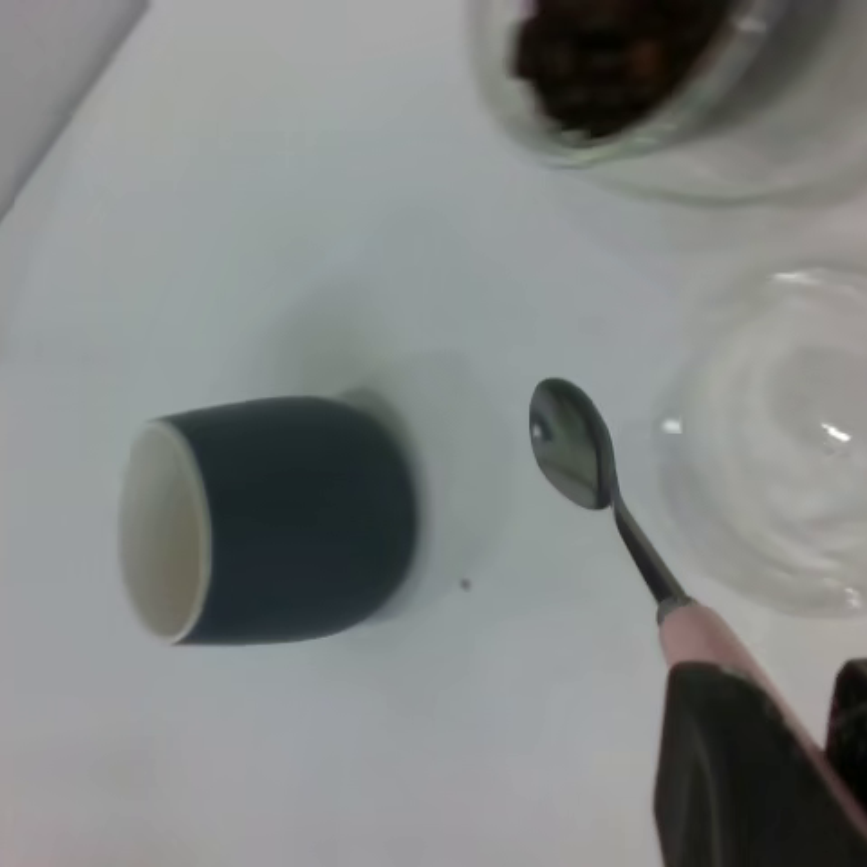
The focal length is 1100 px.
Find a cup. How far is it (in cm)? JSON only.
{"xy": [271, 510], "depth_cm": 36.6}
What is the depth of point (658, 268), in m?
0.32
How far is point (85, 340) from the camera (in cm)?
66.6
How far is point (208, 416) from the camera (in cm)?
38.9
